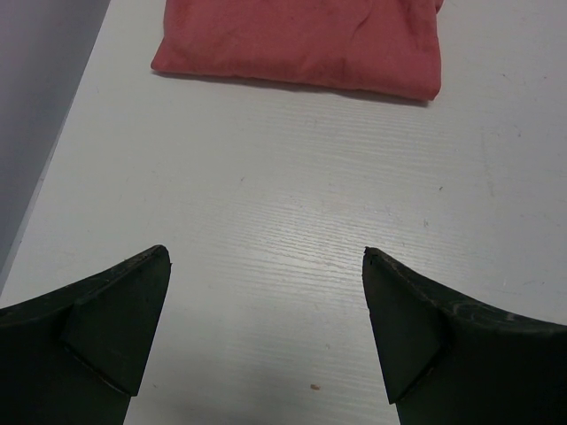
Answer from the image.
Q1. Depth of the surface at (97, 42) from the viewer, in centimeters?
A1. About 33.1 cm.

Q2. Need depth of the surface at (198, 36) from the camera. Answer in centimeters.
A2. About 29.6 cm.

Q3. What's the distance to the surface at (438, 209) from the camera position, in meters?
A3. About 0.283 m.

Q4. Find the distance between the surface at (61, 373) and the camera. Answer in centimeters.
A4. About 7.7 cm.

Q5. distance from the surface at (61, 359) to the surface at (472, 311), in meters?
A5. About 0.093 m.

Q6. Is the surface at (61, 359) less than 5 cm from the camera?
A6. No.

